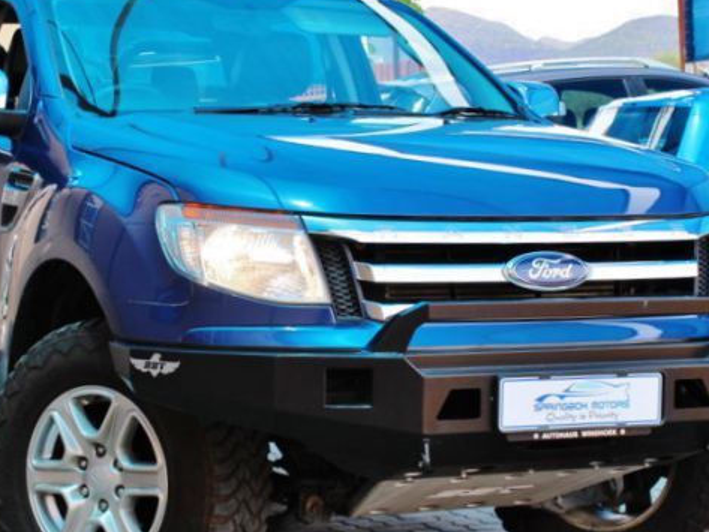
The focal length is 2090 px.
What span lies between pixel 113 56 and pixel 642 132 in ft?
22.7

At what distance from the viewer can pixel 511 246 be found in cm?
534

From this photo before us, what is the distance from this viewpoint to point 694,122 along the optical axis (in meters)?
12.6

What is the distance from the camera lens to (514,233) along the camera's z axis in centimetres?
533

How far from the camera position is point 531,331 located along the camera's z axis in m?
5.29

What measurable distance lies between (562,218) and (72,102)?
5.22 ft

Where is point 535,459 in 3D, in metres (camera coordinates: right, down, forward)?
(0.46, 0.49, 5.33)

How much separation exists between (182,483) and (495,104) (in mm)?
2031

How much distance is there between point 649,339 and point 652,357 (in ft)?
0.15

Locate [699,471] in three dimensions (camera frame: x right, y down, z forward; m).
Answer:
(1.00, 0.60, 6.12)

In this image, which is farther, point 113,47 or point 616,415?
point 113,47

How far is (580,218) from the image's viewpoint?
5424 millimetres

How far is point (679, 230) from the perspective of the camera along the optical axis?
18.4 feet

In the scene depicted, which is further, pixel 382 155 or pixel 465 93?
pixel 465 93

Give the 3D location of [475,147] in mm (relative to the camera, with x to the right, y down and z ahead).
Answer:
(332, -325, 5750)

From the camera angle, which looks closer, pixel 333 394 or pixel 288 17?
pixel 333 394

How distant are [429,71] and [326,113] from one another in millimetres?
732

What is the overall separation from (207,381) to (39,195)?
3.45 ft

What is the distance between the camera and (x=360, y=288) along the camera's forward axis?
5215mm

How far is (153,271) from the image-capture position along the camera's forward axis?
5336 millimetres

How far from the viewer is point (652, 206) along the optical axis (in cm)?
558
